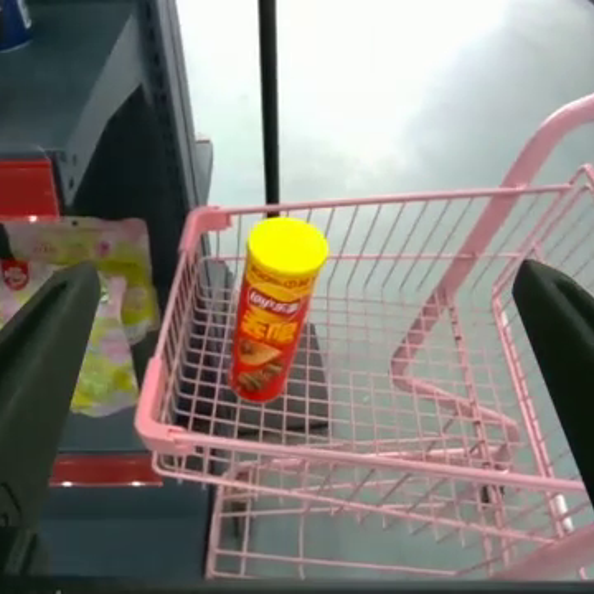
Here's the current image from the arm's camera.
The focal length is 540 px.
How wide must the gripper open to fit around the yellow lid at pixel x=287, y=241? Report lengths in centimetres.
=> Close to 6.9 centimetres.
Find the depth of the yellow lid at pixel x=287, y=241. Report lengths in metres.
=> Roughly 0.467 metres.
